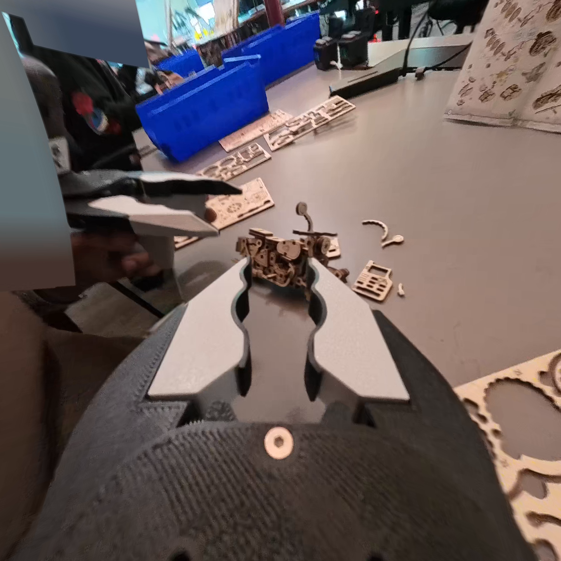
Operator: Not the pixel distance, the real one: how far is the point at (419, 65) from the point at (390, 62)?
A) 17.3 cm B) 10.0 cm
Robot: B
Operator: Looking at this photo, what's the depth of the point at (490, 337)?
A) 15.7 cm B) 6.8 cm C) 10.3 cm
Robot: A
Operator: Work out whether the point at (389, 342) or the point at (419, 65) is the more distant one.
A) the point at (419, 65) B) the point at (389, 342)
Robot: A
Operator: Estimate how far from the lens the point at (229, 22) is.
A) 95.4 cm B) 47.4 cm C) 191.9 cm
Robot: A
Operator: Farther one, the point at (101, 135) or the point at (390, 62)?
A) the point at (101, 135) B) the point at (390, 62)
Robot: A
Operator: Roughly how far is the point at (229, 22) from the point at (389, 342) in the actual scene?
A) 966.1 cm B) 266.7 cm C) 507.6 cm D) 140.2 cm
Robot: D
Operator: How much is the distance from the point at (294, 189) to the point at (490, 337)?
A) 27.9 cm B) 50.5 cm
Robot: A
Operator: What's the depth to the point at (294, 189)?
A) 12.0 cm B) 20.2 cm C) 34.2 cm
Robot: C
